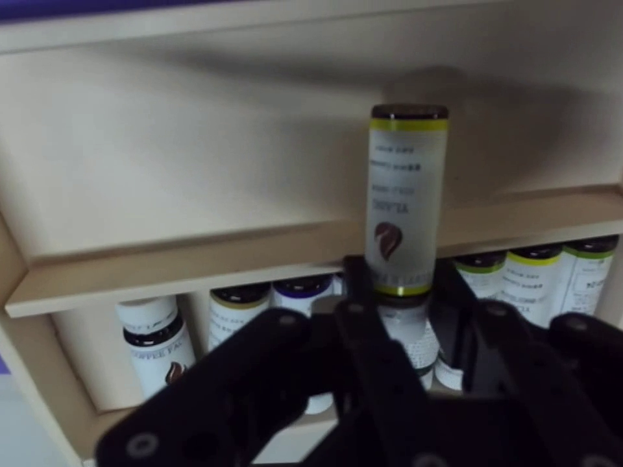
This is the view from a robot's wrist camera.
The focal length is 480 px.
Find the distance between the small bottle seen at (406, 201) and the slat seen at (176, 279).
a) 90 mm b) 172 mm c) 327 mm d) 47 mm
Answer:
a
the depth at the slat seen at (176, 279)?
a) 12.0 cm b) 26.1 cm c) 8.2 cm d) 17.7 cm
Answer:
d
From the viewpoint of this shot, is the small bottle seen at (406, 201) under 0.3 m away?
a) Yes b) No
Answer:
a
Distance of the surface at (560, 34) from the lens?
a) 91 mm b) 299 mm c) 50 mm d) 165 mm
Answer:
d
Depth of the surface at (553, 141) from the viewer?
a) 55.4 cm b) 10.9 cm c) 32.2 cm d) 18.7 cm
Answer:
d
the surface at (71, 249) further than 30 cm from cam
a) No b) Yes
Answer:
a
